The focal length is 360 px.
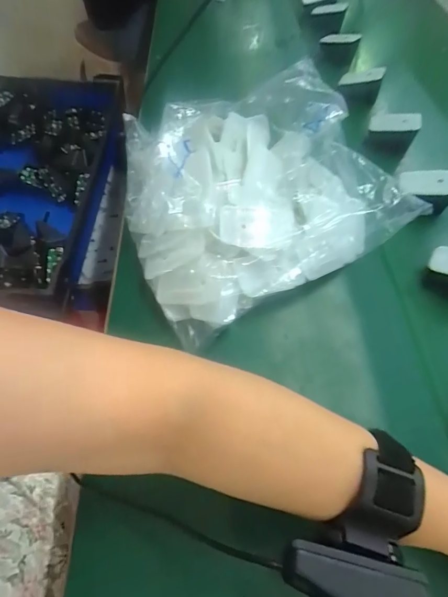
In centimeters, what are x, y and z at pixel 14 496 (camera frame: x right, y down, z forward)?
(-20.2, 19.1, 34.4)

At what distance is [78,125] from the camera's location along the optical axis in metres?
0.729

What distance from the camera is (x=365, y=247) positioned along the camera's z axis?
379mm

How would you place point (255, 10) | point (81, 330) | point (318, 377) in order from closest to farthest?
point (81, 330) → point (318, 377) → point (255, 10)

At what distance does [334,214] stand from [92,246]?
48.6 centimetres

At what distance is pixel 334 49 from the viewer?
24.25 inches

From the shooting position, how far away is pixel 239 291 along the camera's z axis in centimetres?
33.2

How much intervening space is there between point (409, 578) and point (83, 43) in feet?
4.728

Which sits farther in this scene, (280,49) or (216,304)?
(280,49)

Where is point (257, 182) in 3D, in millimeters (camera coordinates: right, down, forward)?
(34, -117, 360)

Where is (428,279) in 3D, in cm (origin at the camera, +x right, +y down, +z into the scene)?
(22.5, -2.1, 39.1)

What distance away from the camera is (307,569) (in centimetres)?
18.6

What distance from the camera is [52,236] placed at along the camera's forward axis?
56.3 cm

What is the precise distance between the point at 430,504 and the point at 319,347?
0.161 m

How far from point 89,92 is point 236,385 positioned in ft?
2.513

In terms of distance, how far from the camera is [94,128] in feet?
2.436

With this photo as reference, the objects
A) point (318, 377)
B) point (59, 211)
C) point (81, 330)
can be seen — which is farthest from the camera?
point (59, 211)

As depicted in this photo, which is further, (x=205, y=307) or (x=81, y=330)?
(x=205, y=307)

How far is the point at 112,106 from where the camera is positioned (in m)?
0.763

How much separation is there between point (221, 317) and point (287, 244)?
0.095 m

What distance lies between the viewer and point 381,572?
0.183 meters

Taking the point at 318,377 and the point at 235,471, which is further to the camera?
the point at 318,377

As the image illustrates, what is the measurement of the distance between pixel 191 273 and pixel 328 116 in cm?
19.9
